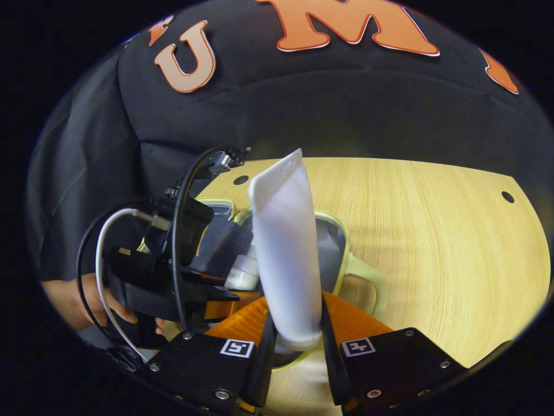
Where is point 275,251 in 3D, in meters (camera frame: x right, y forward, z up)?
(-0.001, 0.085, -0.023)

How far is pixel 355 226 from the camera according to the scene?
33.0 cm

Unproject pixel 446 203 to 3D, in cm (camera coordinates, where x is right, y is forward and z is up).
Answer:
(37.7, 28.5, 1.6)

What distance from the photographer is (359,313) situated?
93 millimetres

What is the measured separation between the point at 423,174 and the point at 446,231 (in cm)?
21.3

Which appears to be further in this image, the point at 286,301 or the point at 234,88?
the point at 234,88

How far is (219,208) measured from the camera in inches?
16.05

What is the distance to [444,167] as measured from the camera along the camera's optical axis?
1.196 ft

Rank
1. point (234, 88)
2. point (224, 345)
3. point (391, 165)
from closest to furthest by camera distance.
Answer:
point (224, 345) → point (234, 88) → point (391, 165)

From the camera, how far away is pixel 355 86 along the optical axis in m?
0.294

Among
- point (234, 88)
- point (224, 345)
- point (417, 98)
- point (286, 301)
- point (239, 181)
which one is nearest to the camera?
point (224, 345)

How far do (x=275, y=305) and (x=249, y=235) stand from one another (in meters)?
0.261

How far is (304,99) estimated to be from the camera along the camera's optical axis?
0.368 metres

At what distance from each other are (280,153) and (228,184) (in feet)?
0.658

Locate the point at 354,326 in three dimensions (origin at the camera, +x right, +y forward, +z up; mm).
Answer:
(43, 79, -77)

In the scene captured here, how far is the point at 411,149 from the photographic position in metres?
0.372

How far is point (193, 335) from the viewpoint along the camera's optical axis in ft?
0.217

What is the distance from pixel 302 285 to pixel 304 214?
4.3 cm

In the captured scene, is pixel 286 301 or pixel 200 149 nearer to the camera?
pixel 286 301

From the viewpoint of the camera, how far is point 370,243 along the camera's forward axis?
290 mm

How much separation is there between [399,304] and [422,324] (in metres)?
0.059

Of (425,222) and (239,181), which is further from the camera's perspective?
(239,181)

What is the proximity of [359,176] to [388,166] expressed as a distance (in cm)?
10.2
